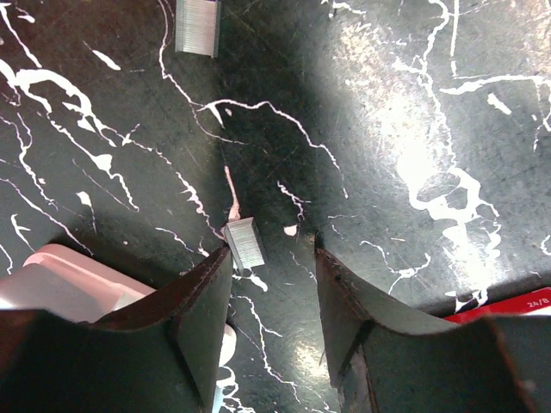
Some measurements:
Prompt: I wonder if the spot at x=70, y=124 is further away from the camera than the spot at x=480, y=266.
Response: no

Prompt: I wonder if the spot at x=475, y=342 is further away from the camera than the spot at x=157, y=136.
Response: no

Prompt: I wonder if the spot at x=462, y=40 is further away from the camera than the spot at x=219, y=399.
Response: no

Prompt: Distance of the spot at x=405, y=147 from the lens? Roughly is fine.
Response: 0.13 m, roughly.

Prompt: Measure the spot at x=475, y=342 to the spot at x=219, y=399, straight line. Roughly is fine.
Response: My estimate is 0.20 m.

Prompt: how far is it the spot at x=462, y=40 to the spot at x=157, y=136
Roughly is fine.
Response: I'd say 0.11 m.

